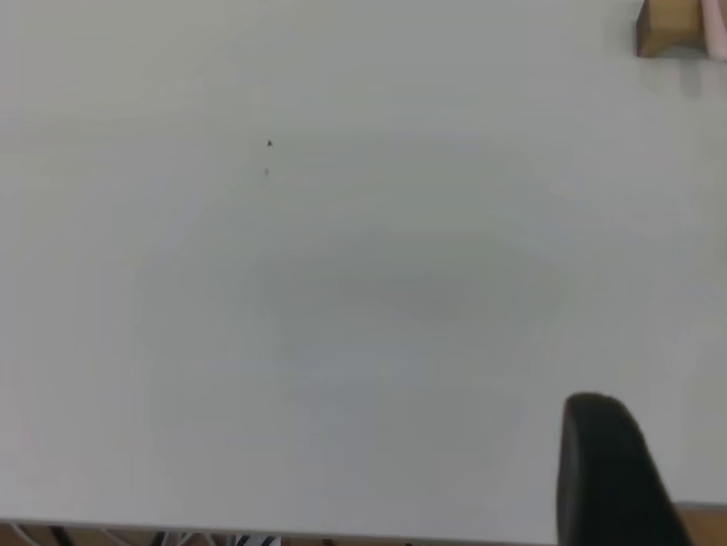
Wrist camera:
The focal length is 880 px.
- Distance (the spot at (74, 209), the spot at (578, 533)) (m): 0.501
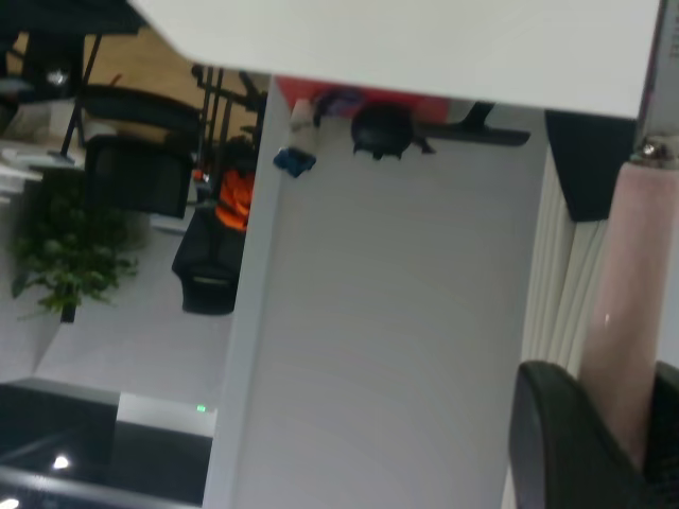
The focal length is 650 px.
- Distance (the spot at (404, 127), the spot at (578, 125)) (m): 0.384
